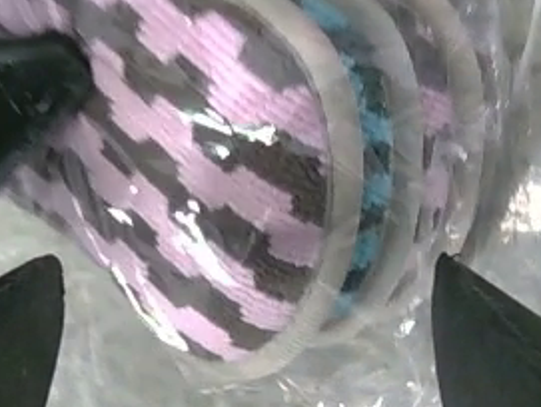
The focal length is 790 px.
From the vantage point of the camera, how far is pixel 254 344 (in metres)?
0.168

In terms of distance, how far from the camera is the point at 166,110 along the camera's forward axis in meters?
0.159

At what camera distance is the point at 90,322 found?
1.047ft

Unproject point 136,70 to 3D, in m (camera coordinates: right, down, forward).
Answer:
(-0.028, -0.028, 0.163)

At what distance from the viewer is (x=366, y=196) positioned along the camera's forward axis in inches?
5.94

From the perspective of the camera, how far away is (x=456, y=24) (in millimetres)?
168

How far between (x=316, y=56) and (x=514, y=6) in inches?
1.89

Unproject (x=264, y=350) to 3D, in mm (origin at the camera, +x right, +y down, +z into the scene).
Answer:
(-1, 31, 168)

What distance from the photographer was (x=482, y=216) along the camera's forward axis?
18.1 centimetres

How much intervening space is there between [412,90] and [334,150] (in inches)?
0.94

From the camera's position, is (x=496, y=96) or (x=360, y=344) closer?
(x=496, y=96)

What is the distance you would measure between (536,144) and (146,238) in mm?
87

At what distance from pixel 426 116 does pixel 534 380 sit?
77mm

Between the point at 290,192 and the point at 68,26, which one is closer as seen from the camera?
the point at 290,192

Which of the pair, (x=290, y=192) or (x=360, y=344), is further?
(x=360, y=344)

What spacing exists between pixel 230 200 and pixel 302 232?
0.016 m

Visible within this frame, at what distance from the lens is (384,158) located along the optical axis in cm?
15.2

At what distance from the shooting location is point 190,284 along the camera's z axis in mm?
171

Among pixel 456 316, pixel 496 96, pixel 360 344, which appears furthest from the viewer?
pixel 360 344

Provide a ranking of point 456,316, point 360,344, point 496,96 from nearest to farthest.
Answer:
point 456,316 < point 496,96 < point 360,344

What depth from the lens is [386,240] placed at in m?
0.160

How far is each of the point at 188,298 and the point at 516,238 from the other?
0.245 feet

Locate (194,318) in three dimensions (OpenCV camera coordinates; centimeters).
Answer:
(-1.7, 2.5, 17.4)
